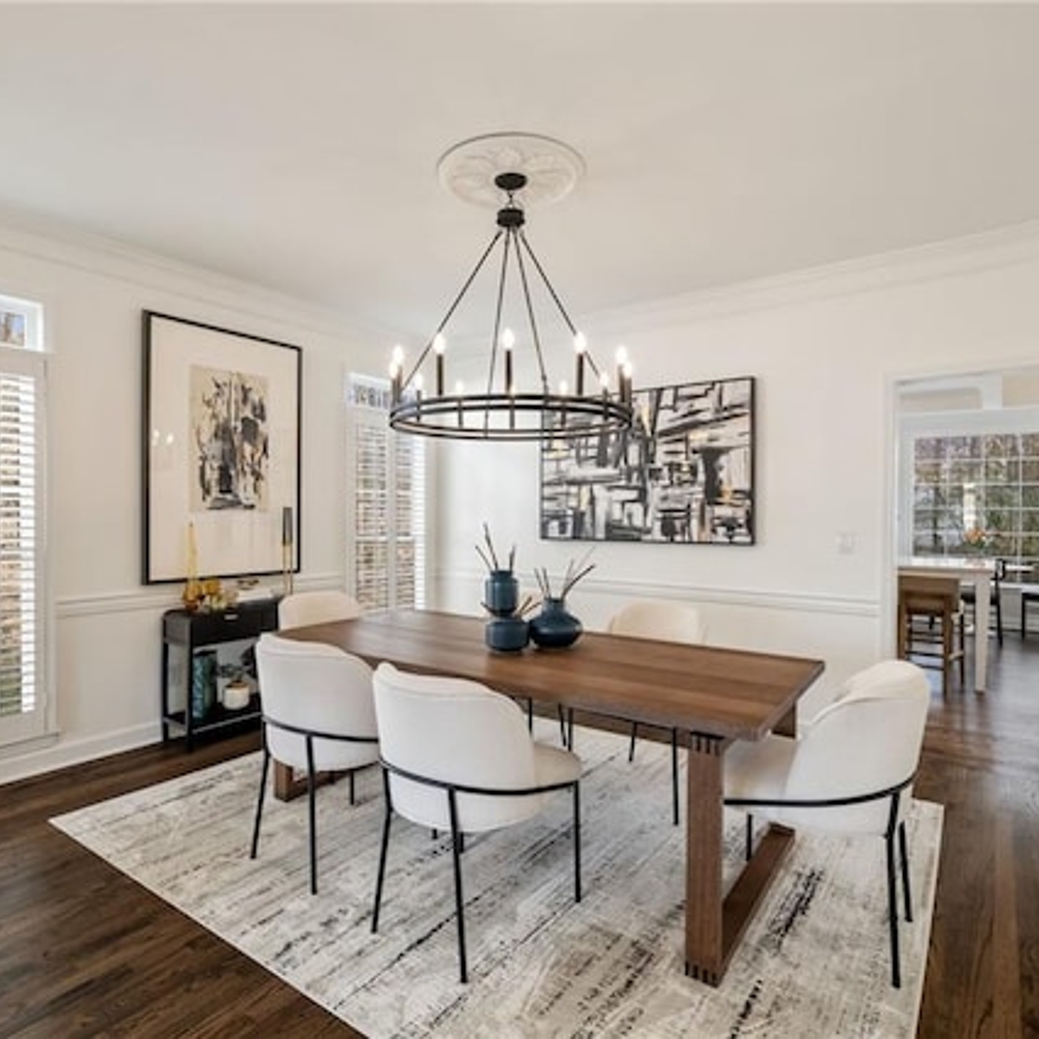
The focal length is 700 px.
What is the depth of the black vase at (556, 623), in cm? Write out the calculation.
Edge pixels: (528, 626), (583, 626)
Actual span ≈ 22.6 cm
Apparent span = 583 − 528 = 55 px
Depth = focal length × actual span ÷ apparent span = 700 × 22.6 ÷ 55 = 287.6 cm
